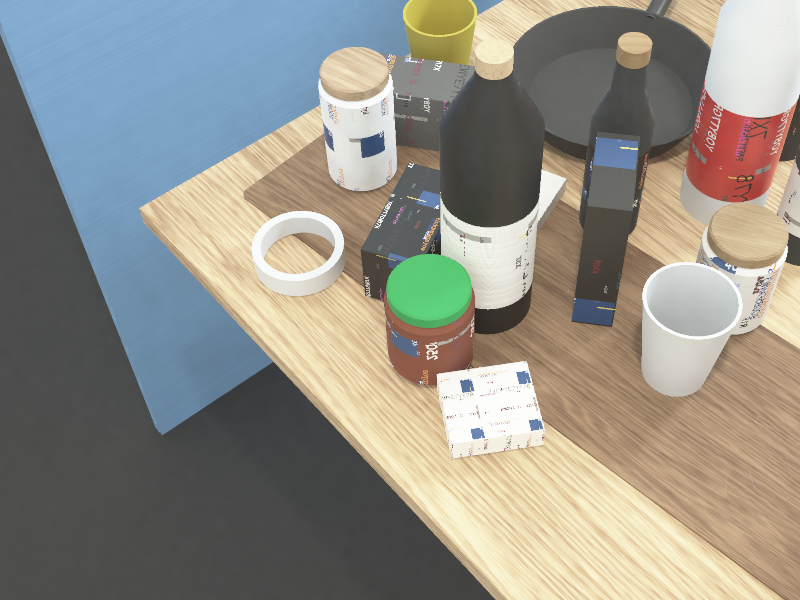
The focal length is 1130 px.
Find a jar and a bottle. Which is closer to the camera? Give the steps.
Jar: pixel (358, 118), depth ≈ 113.3 cm
Bottle: pixel (492, 186), depth ≈ 93.7 cm
Depths: 93.7 < 113.3
Closer: bottle
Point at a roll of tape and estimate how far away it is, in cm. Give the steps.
Position in the image: (290, 227)
Opposite edges: (253, 259), (344, 247)
Span in the image = √((344 − 253)² + (259 − 247)²) = 92 px
True span ≈ 9.1 cm
Distance from the camera = focal length × true span / span in the image = 1130 × 9.1 / 92 = 111.8 cm
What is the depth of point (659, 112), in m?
1.279
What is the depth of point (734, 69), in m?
1.023
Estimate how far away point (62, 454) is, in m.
1.896
